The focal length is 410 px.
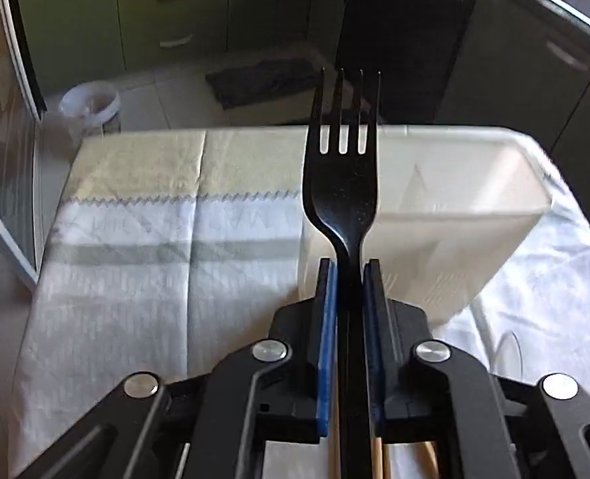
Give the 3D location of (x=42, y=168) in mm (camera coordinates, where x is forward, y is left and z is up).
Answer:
(1285, 938, 215)

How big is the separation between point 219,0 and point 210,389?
5.608 ft

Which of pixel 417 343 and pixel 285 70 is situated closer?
pixel 417 343

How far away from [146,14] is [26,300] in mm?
1118

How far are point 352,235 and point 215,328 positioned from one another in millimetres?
216

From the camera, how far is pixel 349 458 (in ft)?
0.295

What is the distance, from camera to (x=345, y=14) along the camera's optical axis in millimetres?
1414

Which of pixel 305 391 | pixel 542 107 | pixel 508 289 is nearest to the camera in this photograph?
pixel 305 391

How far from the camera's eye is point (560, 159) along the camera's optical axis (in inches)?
32.89

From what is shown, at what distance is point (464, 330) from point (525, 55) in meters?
0.819

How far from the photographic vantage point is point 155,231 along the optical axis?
361 mm

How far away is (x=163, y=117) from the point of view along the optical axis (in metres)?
1.517

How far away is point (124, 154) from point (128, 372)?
0.239m

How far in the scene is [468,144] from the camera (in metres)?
0.232

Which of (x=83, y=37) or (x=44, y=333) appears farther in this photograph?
(x=83, y=37)

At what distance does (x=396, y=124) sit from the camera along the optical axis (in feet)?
4.660

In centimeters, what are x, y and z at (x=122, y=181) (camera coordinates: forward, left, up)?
(39.1, 17.8, 5.3)

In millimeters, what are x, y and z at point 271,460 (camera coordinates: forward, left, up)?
(257, 21, -155)

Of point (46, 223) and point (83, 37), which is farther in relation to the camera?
point (83, 37)

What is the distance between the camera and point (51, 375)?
10.69 inches

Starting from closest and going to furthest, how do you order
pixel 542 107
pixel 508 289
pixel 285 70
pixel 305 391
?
1. pixel 305 391
2. pixel 508 289
3. pixel 542 107
4. pixel 285 70

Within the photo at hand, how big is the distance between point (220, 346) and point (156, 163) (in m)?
0.209

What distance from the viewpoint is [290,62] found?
1.756m
